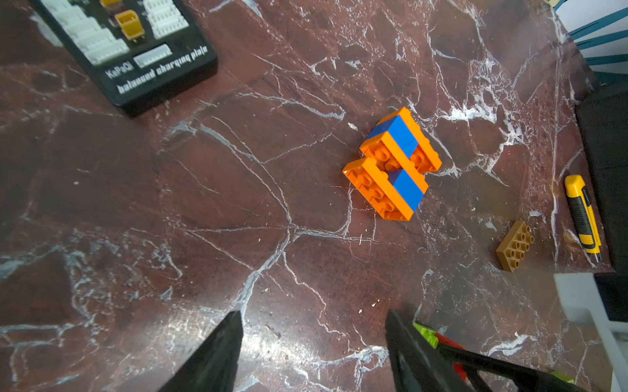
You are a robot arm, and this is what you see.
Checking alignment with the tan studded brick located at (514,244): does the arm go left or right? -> Right
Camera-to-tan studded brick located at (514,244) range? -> Approximately 28.5 centimetres
